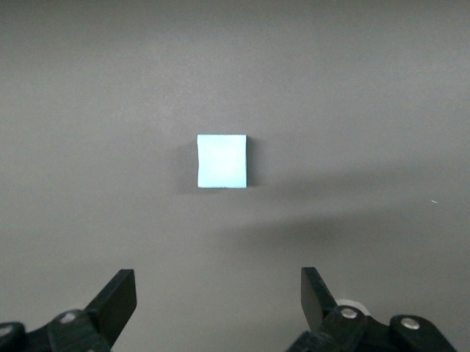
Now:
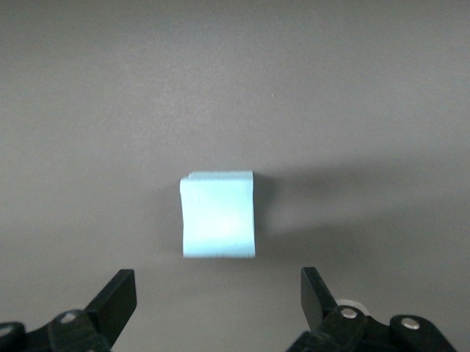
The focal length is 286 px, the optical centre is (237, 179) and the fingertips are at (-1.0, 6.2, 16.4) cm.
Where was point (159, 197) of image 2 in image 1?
[178, 153]
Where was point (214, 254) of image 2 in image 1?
[218, 186]
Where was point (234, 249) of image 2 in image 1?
[232, 183]
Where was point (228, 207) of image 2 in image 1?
[229, 154]
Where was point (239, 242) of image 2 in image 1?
[235, 178]
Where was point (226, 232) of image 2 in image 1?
[227, 172]
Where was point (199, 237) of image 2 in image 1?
[208, 176]
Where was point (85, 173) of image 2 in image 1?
[124, 134]
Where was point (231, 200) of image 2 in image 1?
[231, 151]
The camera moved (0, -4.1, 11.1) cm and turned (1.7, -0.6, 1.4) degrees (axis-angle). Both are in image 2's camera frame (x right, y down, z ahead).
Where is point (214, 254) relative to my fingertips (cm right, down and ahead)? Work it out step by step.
Match in image 1: (218, 186)
Lens distortion: small
Without the rotation = (218, 186) rotated by (-1.7, 0.6, -1.4) degrees = (221, 195)
Shift in y = 195 - 254 = -59 px
Pixels from centre = 195 - 179 = 16 px
Depth = (focal length · move down - pixels from centre · move ahead) / shift = (286 · (-4.1) - 16 · 11.1) / (-59) = (-1172.6 - 177.6) / (-59) = -1350.2 / (-59) = 22.9 cm
Right of the camera = (x - centre x) · depth / focal length = (214 - 237) · 22.9 / 286 = -1.8 cm
Down from the camera = (y - centre y) · depth / focal length = (254 - 179) · 22.9 / 286 = 6.0 cm
Offset = (right, down, depth) - fingertips = (-1.8, 6.0, 22.9) - (-1.0, 6.2, 16.4) = (-0.8, -0.2, 6.5) cm
If I closed now, would that point be between the fingertips? no
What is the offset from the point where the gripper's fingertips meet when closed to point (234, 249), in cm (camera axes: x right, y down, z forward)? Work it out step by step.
Match in image 1: (232, 183)
Lens distortion: small
Without the rotation = (232, 183) rotated by (-1.7, 0.6, -1.4) degrees = (235, 192)
Shift in y = 192 - 249 = -57 px
Pixels from centre = 192 - 179 = 13 px
Depth = (focal length · move down - pixels from centre · move ahead) / shift = (286 · (-4.1) - 13 · 11.1) / (-57) = (-1172.6 - 144.3) / (-57) = -1316.9 / (-57) = 23.1 cm
Right of the camera = (x - centre x) · depth / focal length = (234 - 237) · 23.1 / 286 = -0.2 cm
Down from the camera = (y - centre y) · depth / focal length = (249 - 179) · 23.1 / 286 = 5.7 cm
Offset = (right, down, depth) - fingertips = (-0.2, 5.7, 23.1) - (-1.0, 6.2, 16.4) = (0.8, -0.5, 6.7) cm
If I closed now, would that point be between the fingertips? no
